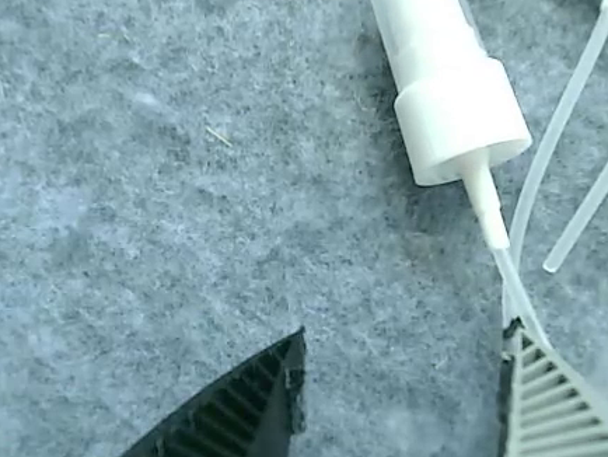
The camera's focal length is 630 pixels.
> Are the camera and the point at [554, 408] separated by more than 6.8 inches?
no
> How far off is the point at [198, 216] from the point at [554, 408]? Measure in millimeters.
about 81 millimeters
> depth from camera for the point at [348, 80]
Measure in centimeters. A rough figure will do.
about 14 centimeters
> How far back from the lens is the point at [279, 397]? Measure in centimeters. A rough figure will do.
about 11 centimeters
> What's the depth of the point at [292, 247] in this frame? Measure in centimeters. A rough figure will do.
about 14 centimeters
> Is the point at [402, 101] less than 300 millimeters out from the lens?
yes
